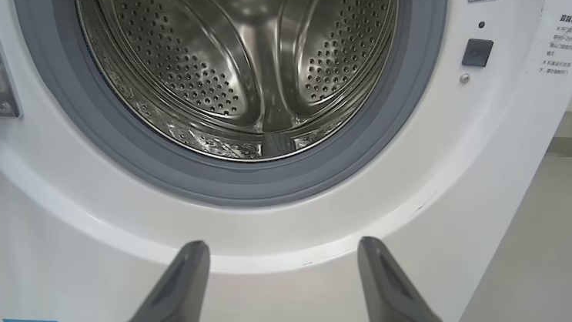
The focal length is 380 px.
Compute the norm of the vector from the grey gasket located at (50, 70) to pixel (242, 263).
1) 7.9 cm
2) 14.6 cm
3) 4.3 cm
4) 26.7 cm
4) 26.7 cm

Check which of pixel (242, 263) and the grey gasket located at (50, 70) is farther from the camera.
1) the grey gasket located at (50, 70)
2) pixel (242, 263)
2) pixel (242, 263)

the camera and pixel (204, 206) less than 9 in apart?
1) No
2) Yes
1) No

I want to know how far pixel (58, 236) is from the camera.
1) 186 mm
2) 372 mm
2) 372 mm

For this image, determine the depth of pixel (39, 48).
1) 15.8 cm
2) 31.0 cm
2) 31.0 cm

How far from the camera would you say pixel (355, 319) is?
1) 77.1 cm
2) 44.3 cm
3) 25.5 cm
2) 44.3 cm

